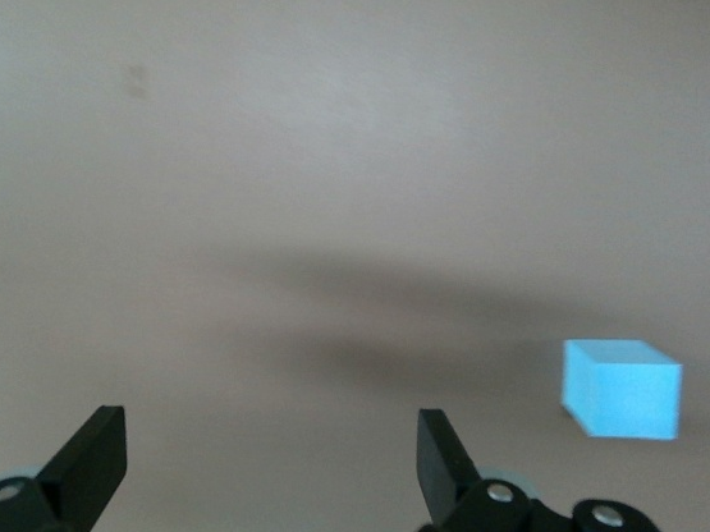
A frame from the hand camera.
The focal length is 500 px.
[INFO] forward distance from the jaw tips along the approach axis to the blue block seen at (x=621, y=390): 21.5 cm
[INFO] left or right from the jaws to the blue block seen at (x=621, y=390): Right
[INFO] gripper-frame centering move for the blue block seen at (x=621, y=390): Right by 25.8 cm and down by 8.3 cm
